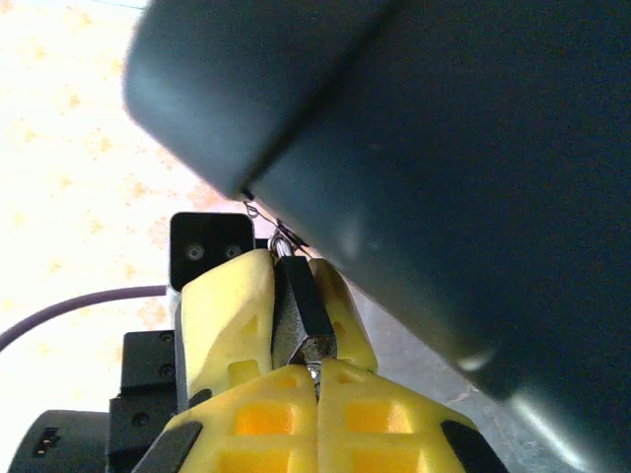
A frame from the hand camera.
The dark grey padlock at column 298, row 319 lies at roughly 3.6 in from the camera.
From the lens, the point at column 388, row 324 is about 12.8 in away.
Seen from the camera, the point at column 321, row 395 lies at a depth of 2.8 in.
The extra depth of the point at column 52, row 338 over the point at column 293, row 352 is 21.7 in.
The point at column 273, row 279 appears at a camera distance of 4.0 in.
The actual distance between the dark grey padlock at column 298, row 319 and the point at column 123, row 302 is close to 26.3 in.
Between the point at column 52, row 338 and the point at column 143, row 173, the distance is 12.4 in.
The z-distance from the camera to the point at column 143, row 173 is 26.5 in.
